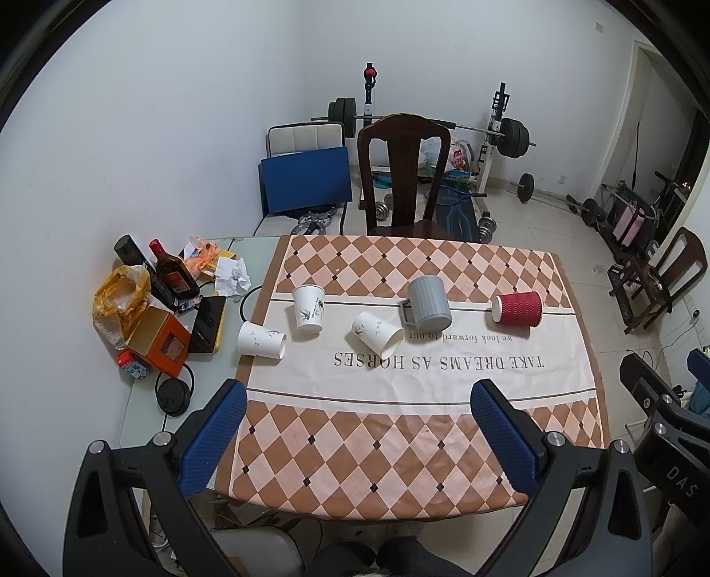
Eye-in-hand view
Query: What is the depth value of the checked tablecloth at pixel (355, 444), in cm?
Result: 46.2 centimetres
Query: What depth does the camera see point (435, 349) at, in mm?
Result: 572 millimetres
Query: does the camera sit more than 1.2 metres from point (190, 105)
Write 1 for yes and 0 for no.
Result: 0
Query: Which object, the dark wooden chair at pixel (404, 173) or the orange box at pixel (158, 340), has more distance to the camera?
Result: the dark wooden chair
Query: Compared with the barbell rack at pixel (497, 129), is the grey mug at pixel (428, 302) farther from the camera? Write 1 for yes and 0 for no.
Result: 0
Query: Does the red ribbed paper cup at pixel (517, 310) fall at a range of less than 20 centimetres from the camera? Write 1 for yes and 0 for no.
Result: 0
